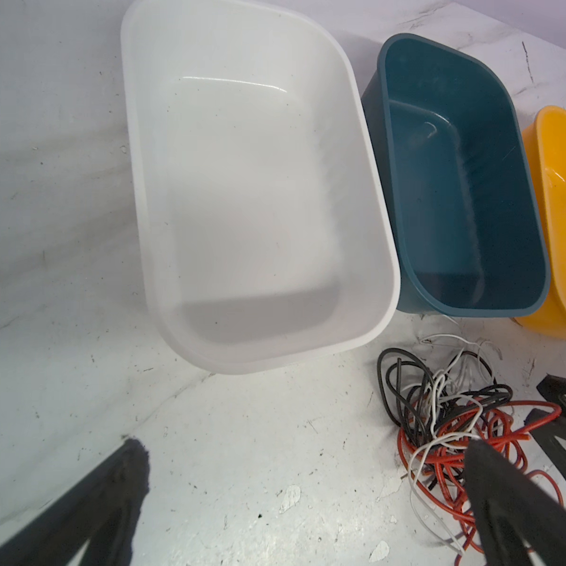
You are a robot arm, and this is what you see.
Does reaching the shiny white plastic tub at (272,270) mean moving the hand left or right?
Left
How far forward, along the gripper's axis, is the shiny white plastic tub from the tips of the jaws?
0.175 m
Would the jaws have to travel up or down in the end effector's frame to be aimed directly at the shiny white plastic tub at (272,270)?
Down
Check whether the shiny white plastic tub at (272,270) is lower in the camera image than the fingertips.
No
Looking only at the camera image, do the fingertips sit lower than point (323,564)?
No
